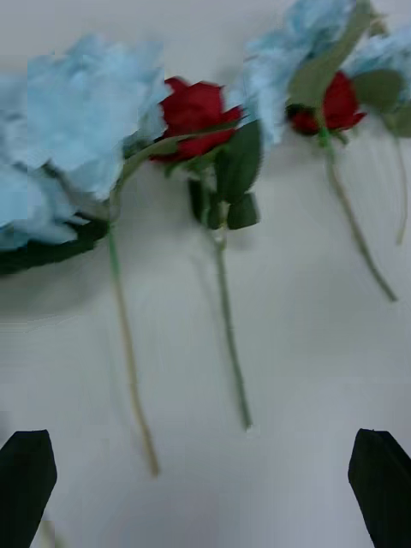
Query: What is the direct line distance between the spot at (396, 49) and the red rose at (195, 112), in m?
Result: Roughly 0.359 m in a straight line.
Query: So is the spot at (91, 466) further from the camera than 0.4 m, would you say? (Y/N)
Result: N
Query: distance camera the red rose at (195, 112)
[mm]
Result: Close to 275 mm.
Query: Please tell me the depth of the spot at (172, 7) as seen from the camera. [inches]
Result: 14.1 in or so.
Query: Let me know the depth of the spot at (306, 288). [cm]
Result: About 38.3 cm from the camera.
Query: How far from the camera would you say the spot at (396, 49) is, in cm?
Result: Approximately 44.7 cm.
